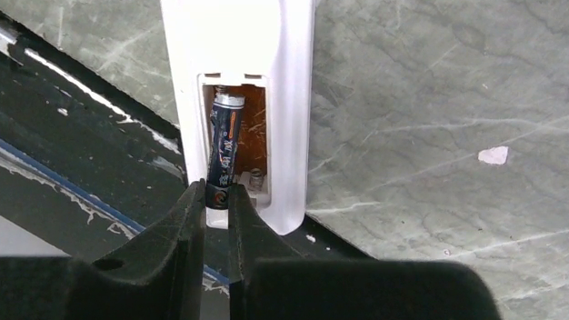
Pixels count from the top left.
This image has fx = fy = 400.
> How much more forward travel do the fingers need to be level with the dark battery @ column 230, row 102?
1.2 cm.
